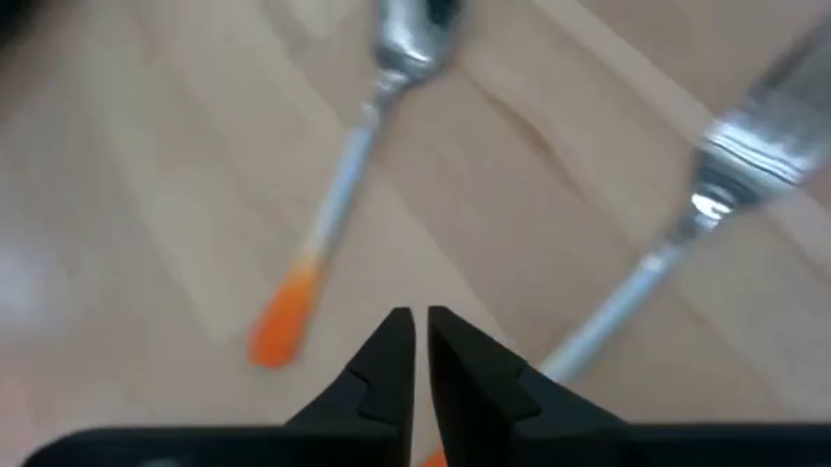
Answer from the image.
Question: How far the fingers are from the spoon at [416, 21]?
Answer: 0.111 m

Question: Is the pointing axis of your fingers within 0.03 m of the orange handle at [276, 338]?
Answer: no

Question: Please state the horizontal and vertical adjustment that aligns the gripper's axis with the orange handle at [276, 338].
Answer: left 0.047 m and down 0.027 m

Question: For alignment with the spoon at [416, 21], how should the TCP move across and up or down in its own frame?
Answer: right 0.002 m and up 0.077 m

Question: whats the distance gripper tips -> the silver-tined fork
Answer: 0.109 m

